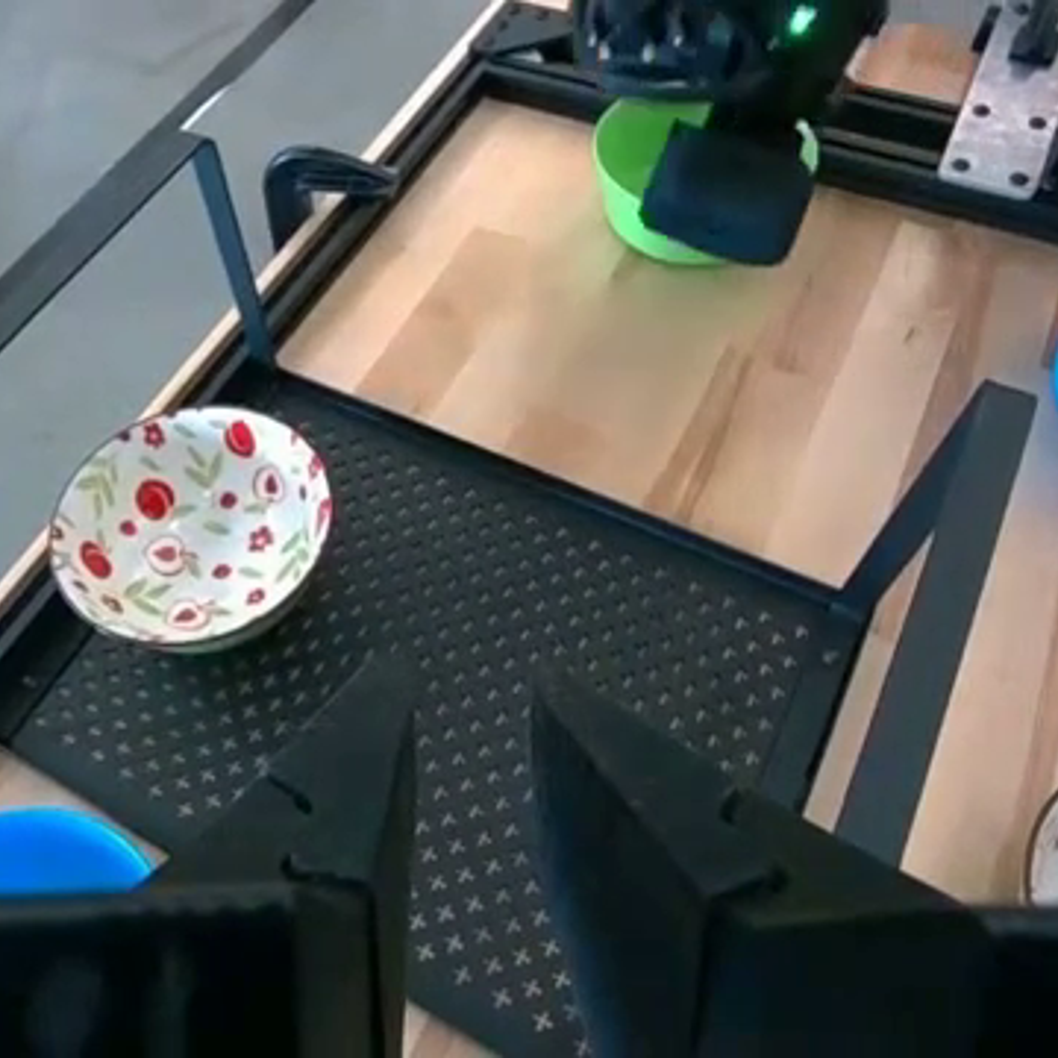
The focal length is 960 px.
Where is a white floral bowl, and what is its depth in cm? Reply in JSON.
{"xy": [192, 518], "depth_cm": 44.7}
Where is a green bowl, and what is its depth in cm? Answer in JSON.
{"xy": [630, 136], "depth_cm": 56.7}
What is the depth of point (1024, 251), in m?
0.52
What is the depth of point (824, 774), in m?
0.38
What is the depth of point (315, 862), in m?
0.06
